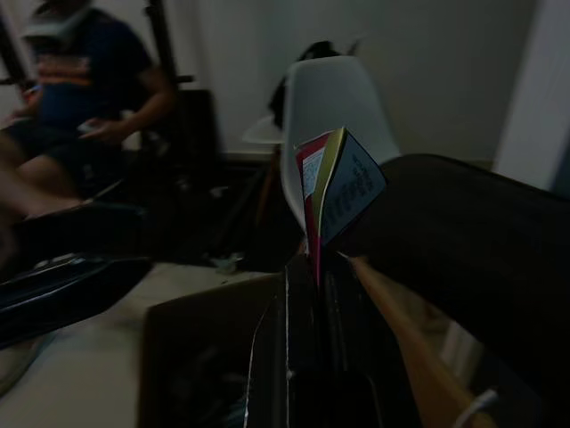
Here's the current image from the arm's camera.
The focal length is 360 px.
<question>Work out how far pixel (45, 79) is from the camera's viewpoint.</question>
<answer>~119.7 centimeters</answer>
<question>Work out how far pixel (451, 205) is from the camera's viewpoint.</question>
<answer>~42.5 centimeters</answer>
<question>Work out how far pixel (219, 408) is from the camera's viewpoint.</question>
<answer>~42.2 centimeters</answer>
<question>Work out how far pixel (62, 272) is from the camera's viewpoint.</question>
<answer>~12.5 centimeters</answer>
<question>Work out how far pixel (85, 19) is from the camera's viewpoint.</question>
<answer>~114.1 centimeters</answer>
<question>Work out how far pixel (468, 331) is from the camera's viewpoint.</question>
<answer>~40.7 centimeters</answer>
